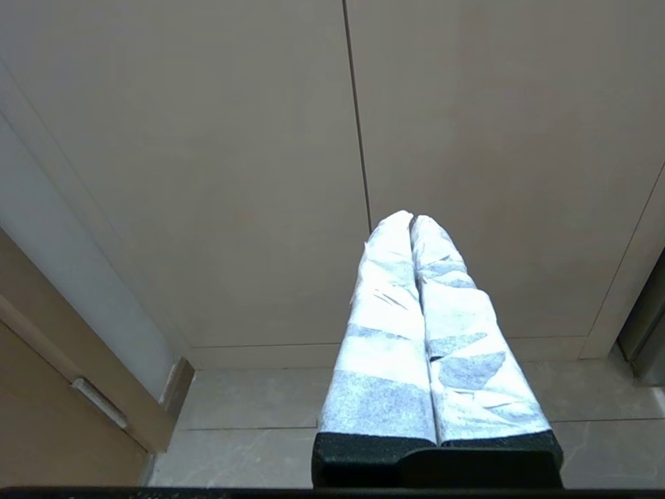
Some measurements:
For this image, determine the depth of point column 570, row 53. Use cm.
54.3 cm, roughly.
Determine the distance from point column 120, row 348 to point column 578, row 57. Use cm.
I get 90.2 cm.
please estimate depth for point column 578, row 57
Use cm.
Roughly 54.5 cm.
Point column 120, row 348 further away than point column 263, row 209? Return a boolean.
True
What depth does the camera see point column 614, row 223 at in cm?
72.7 cm or so.
